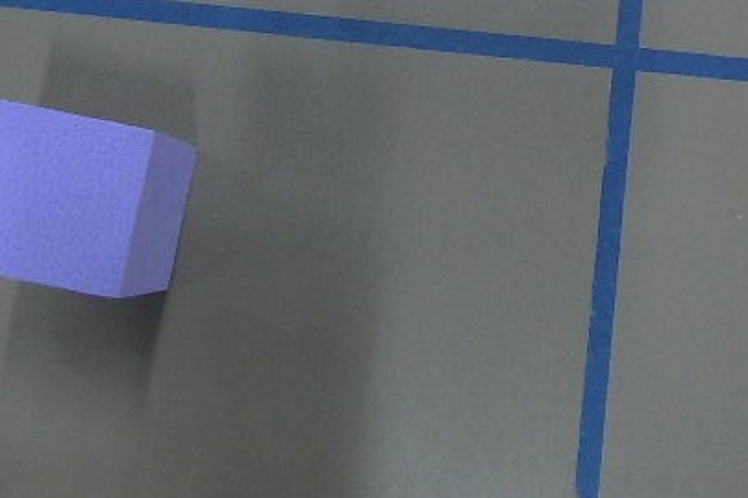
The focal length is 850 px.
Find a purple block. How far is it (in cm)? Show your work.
Pixel: (74, 197)
Edge pixels: (57, 286), (91, 119)
Span in pixels = sqrt((91 - 57)^2 + (286 - 119)^2) = 170 px
Physical span ≈ 5.9 cm
Depth = focal length * physical span / span in pixels = 850 * 5.9 / 170 = 29.5 cm
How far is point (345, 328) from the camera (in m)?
0.354
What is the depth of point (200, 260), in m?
0.356
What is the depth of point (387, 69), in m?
0.362
